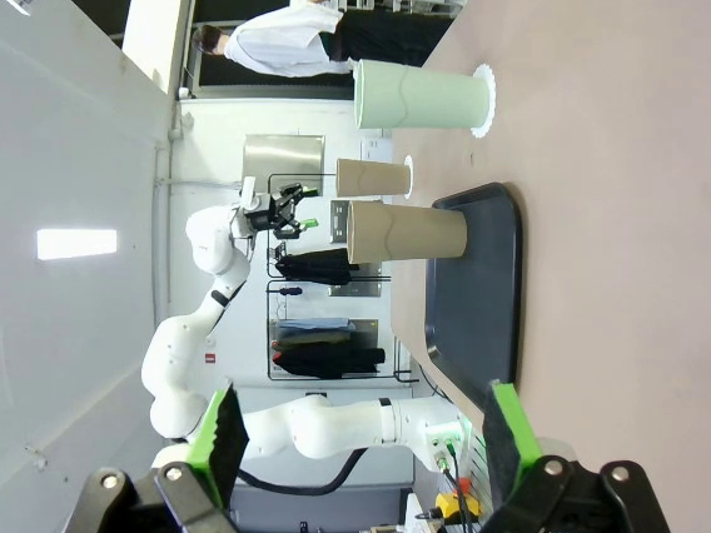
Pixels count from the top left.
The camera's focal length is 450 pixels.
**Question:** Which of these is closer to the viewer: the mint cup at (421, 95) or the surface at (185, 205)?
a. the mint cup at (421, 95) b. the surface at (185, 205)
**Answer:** a. the mint cup at (421, 95)

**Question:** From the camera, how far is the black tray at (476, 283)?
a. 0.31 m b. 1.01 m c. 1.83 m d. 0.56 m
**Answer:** d. 0.56 m

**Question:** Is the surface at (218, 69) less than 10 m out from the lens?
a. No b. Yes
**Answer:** b. Yes

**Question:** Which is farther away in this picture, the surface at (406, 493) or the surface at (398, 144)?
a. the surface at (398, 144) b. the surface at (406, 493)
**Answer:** b. the surface at (406, 493)

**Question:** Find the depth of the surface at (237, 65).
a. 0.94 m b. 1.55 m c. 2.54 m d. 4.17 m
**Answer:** d. 4.17 m

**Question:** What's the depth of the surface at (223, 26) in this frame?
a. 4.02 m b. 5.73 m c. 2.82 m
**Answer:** a. 4.02 m

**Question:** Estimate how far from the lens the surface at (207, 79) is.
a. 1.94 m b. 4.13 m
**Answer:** b. 4.13 m

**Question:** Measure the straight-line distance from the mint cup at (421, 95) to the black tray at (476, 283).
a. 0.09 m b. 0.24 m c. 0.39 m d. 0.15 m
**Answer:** b. 0.24 m

